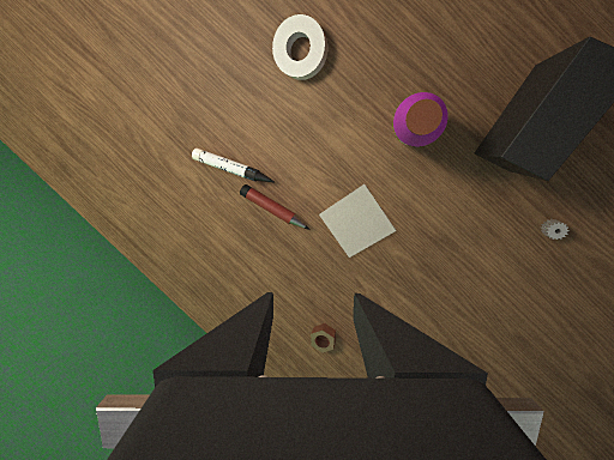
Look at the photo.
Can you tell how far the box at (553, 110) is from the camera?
About 253 millimeters
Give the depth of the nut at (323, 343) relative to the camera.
About 493 millimeters
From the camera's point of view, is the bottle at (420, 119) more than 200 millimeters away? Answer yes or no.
Yes
